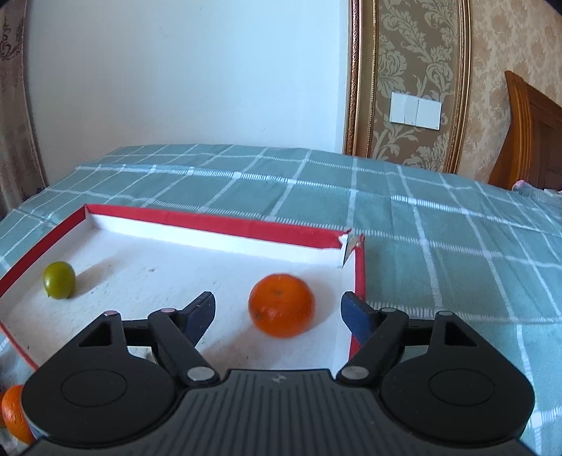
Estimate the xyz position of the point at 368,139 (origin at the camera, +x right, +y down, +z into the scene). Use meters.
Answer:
(0.251, -0.264, 0.670)

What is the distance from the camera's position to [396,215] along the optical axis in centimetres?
30.6

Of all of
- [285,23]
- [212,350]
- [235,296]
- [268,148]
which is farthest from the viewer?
[285,23]

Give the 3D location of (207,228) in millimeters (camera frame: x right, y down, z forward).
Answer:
(-67, -5, 239)

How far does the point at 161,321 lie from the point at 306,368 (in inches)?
4.18

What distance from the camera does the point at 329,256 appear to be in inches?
8.76

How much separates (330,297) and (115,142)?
91.0 cm

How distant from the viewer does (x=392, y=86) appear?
58.6 cm

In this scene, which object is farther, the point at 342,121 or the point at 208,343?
the point at 342,121

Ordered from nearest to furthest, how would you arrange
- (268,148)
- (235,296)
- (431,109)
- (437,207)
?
1. (235,296)
2. (437,207)
3. (268,148)
4. (431,109)

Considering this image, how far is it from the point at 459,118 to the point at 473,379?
864mm

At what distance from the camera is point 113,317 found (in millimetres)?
78

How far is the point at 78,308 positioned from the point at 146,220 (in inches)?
4.63

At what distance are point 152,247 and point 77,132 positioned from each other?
0.885 metres

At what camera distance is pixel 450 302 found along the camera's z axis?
0.187 metres

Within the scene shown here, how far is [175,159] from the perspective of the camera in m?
0.490

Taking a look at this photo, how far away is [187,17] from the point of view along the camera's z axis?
0.539 meters

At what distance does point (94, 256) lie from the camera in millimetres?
231

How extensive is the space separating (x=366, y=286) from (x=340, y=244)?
0.136ft

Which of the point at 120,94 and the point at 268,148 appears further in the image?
the point at 120,94

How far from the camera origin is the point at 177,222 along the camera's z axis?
0.244 metres

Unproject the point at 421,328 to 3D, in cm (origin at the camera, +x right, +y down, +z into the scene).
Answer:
(5.0, 3.3, 7.9)

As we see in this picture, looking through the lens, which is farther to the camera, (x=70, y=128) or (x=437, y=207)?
(x=70, y=128)
